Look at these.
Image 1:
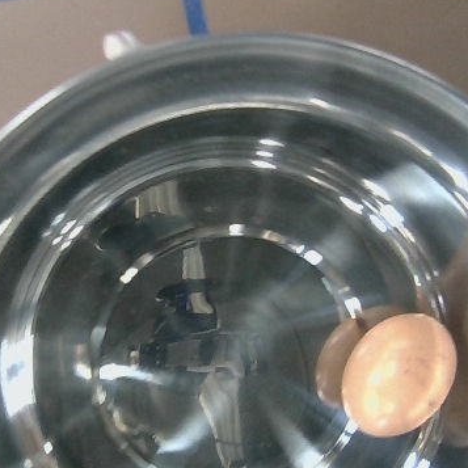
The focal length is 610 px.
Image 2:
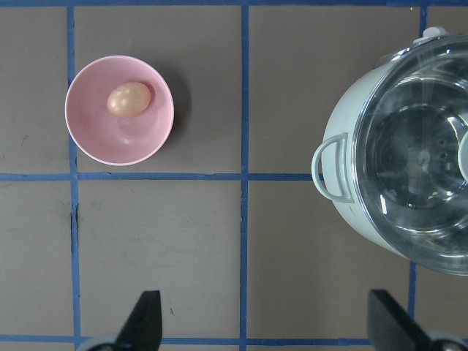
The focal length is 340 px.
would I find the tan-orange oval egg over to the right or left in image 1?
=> right
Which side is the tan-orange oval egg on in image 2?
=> left
